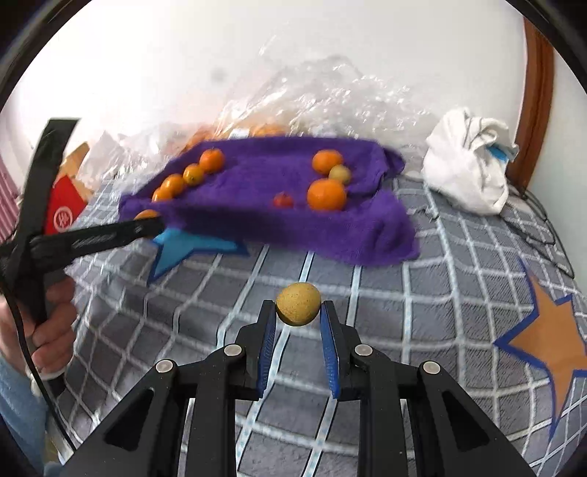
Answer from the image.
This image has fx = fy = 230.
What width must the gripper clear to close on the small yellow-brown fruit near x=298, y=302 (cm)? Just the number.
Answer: 2.3
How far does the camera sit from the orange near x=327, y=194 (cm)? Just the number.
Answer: 21.7
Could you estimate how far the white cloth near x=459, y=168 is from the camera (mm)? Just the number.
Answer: 205
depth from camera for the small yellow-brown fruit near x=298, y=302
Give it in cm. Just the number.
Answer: 11.1
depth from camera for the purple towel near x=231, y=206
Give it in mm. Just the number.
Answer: 205
